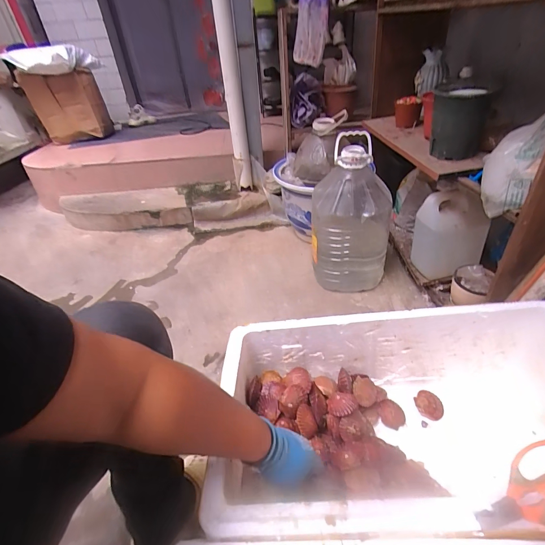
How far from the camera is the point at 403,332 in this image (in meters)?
0.71

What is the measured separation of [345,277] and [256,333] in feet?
1.84

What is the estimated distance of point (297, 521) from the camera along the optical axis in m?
0.43

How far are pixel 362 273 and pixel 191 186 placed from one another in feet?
3.87

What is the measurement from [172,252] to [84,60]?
1.62 meters

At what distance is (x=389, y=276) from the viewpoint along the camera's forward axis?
122.8cm

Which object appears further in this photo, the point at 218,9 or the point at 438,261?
the point at 218,9

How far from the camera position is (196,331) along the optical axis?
113.6cm

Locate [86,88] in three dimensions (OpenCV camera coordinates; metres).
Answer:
(-1.157, -1.144, 2.130)

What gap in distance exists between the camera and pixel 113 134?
2.43m

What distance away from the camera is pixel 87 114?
2.23 metres

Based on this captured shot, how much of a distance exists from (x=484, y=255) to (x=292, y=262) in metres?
0.71

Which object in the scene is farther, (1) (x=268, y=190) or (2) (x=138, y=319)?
(1) (x=268, y=190)

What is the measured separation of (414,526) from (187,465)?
0.47 m

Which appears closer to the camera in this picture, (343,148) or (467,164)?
(467,164)

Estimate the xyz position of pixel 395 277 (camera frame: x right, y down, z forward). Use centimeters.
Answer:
(46.0, 2.0, 121.2)

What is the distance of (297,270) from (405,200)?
1.678 ft

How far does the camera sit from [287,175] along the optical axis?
1357 mm

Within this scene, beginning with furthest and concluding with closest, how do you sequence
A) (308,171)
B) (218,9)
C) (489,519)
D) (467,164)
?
(218,9) > (308,171) > (467,164) > (489,519)

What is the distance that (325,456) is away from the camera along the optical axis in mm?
650

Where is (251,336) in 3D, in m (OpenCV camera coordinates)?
(-0.045, 0.144, 0.730)

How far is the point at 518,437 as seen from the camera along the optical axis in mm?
714

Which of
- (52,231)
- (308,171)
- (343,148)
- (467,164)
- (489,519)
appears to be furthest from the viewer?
(52,231)
